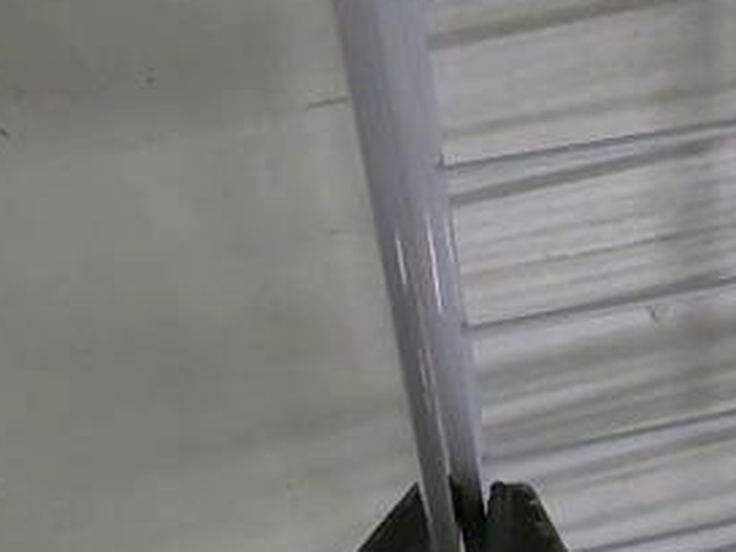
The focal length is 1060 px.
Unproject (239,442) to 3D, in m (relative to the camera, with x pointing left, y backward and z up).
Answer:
(0.026, -0.224, -0.035)

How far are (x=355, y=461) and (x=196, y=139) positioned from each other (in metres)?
0.078

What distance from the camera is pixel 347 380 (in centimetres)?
22.1

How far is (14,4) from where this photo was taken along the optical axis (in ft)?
0.595

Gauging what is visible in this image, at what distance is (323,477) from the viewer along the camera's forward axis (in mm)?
232

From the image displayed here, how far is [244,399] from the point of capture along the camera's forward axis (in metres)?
0.220

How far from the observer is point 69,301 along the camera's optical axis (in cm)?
20.6

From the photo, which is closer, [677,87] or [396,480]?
[677,87]

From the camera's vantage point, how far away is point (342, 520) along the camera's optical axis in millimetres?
237

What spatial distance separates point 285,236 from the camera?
205mm

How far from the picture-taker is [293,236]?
0.205 m

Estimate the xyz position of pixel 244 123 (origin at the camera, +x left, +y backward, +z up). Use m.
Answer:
(0.021, -0.194, 0.026)

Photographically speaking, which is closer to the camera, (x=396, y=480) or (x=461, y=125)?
(x=461, y=125)

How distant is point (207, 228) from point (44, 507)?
0.072 meters

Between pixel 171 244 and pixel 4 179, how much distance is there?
0.098ft

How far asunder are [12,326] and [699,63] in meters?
0.138

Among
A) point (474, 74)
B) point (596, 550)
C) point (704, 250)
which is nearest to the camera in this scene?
point (474, 74)

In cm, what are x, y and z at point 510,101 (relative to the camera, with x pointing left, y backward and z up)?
(-2.6, -19.8, 3.2)

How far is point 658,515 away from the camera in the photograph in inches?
9.84

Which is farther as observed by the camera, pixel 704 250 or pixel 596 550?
pixel 596 550

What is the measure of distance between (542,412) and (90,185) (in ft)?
0.341

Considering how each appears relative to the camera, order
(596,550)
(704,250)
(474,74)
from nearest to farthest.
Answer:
(474,74)
(704,250)
(596,550)
